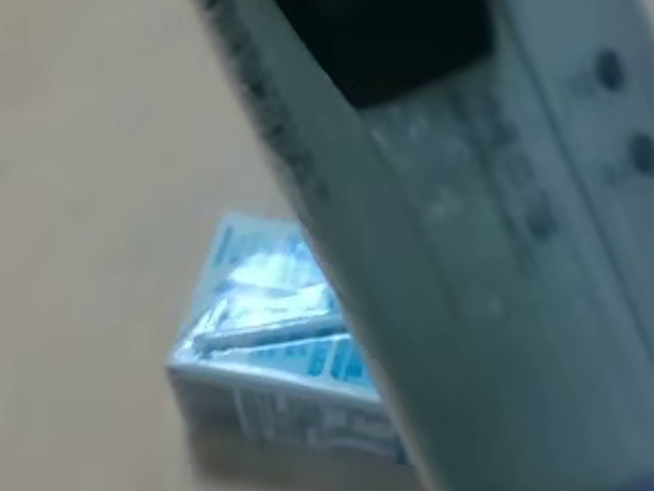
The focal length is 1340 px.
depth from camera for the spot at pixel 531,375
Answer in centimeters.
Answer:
Around 18.6 cm.
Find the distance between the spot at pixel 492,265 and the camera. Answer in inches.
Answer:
The spot at pixel 492,265 sits about 7.2 in away.
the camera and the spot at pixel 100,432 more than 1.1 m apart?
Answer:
nope
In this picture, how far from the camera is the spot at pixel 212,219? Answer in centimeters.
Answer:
52.0 cm from the camera.
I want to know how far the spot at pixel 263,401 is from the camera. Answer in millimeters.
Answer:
I'd say 438 mm.
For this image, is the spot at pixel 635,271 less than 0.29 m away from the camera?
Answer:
yep
